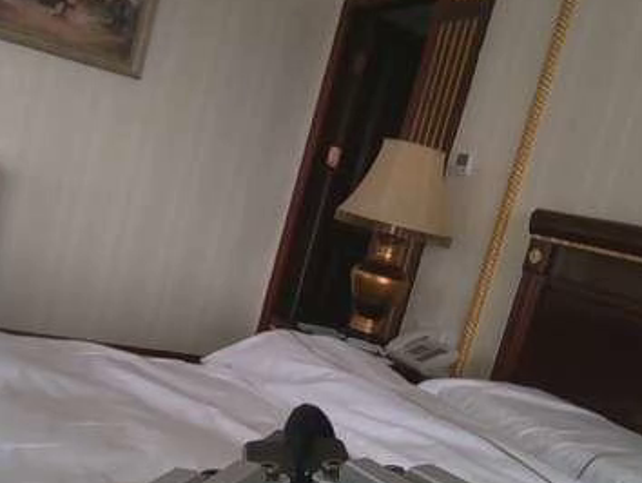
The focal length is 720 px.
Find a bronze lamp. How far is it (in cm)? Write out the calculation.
Location: (398, 200)
Edge pixels: (352, 290), (438, 149)
Size in the image = sqrt((438 - 352)^2 + (290 - 149)^2) = 165 px
Real size ≈ 58.1 cm
Depth = focal length * real size / size in the image = 720 * 58.1 / 165 = 253.5 cm
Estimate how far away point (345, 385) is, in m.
1.403
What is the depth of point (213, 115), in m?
3.553
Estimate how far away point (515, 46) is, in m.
2.515
